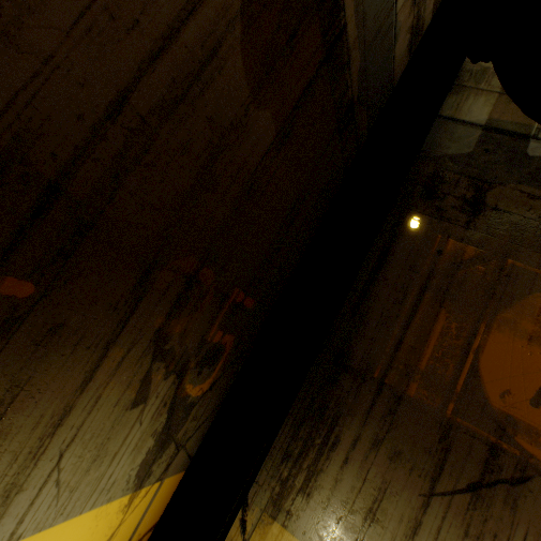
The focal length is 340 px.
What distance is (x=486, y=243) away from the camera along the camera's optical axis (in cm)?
292

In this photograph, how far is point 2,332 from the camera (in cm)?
115

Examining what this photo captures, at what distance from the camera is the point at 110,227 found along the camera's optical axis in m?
1.32

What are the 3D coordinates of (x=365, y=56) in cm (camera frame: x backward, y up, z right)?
(-256, 168, 75)

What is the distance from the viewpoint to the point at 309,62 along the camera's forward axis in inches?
76.6

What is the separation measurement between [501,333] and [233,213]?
92.9 inches

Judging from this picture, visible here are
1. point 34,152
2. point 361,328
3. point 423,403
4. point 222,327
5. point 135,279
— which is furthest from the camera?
point 361,328

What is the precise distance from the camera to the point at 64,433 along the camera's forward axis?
62.2 inches

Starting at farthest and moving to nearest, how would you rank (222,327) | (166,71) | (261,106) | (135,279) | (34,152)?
(222,327)
(261,106)
(135,279)
(166,71)
(34,152)

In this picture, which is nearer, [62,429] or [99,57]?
[99,57]

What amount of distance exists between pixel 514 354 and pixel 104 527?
3.07 m

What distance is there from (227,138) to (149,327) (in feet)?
3.29

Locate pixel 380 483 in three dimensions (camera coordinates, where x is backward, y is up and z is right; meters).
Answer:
(-2.65, -1.61, 0.85)

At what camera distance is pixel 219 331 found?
2395 mm

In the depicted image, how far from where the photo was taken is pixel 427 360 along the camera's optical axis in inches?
110

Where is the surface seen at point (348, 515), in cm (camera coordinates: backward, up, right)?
(-265, -184, 60)

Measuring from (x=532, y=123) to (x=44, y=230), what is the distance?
4043 millimetres

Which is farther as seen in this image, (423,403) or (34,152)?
(423,403)

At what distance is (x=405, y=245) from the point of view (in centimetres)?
314

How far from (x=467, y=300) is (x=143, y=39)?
2.90 meters

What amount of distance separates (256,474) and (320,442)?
22.9 inches

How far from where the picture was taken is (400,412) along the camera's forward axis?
9.01ft

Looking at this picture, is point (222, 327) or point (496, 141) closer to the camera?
point (222, 327)
